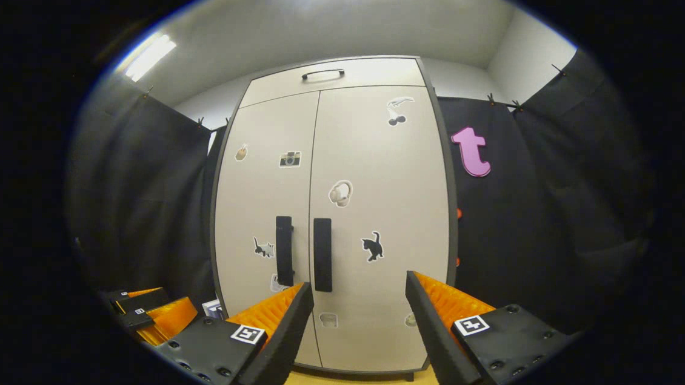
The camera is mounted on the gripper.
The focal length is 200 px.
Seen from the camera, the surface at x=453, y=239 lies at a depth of 10.8 inches.
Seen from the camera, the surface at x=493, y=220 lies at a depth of 23.2 inches.
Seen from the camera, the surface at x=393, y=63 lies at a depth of 15.9 inches.
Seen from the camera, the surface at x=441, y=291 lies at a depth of 4.0 inches.
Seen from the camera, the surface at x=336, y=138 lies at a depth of 14.5 inches.
